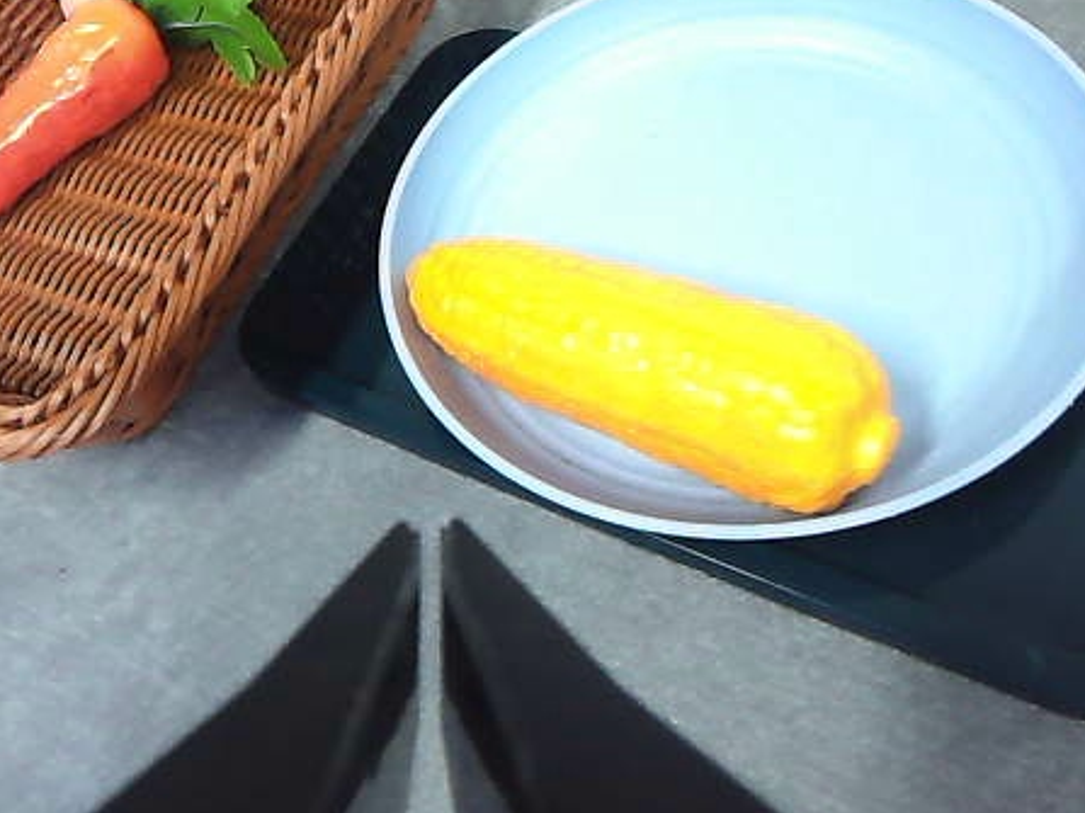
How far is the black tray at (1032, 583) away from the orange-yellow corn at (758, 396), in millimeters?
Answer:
75 millimeters
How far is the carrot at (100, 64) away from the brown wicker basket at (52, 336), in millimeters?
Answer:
101 millimeters
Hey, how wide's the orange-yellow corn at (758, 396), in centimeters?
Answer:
4.2 centimeters
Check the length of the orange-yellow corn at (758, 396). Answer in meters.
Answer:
0.130 meters
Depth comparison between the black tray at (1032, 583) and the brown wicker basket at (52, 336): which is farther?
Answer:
the brown wicker basket
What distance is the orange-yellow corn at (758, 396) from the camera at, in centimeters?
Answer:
24.5 centimeters
